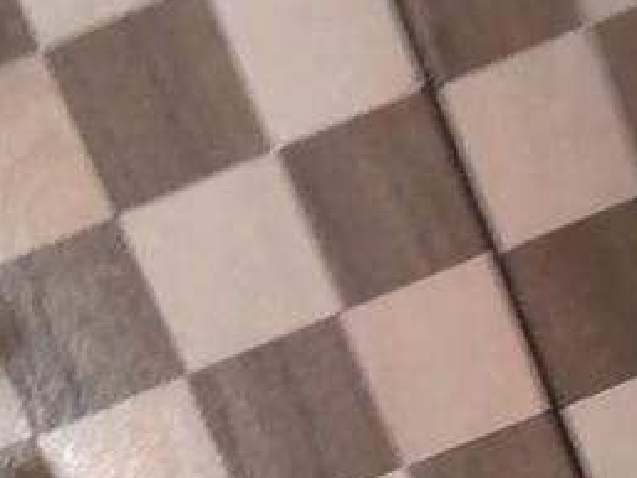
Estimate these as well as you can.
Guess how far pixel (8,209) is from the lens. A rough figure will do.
Pixel (8,209) sits about 189 mm away.

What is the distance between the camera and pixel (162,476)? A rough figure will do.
About 193 mm from the camera.

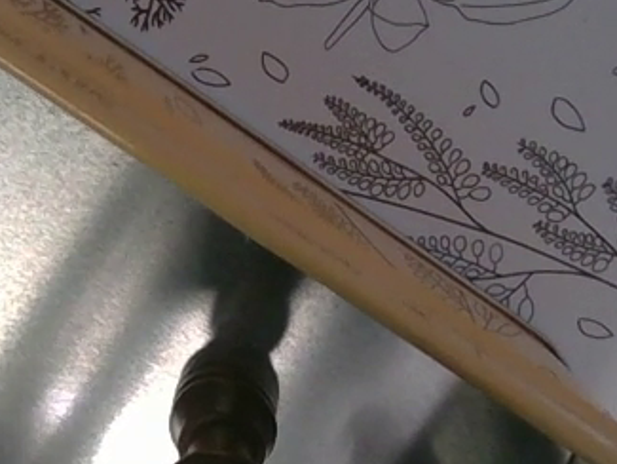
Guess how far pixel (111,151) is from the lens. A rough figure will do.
Pixel (111,151) sits about 128 mm away.

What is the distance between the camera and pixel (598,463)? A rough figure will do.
About 86 mm from the camera.

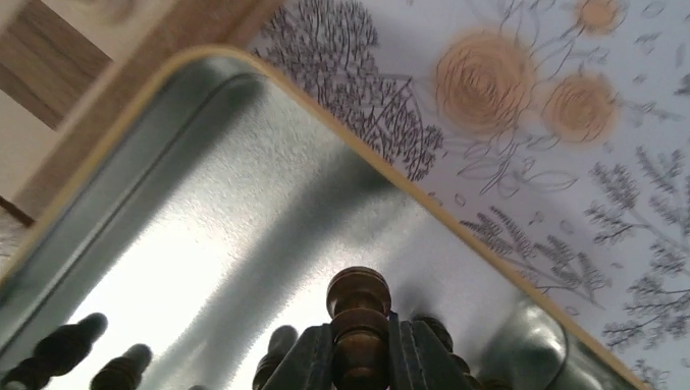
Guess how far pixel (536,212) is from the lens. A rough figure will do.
Pixel (536,212) sits about 177 mm away.

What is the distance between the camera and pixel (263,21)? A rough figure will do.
About 161 mm from the camera.

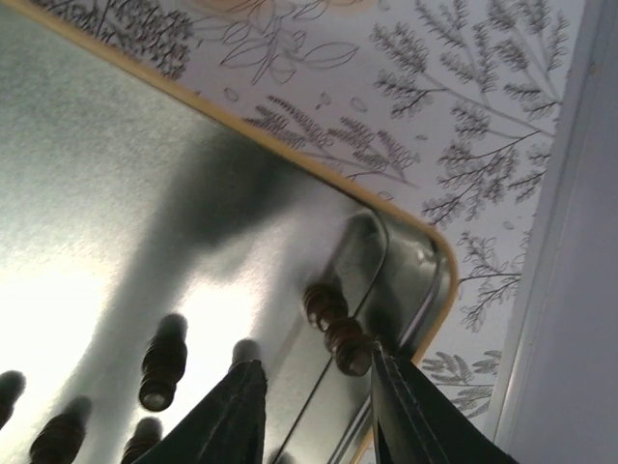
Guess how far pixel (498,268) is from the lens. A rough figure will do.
Pixel (498,268) sits about 185 mm away.

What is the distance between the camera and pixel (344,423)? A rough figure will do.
About 177 mm from the camera.

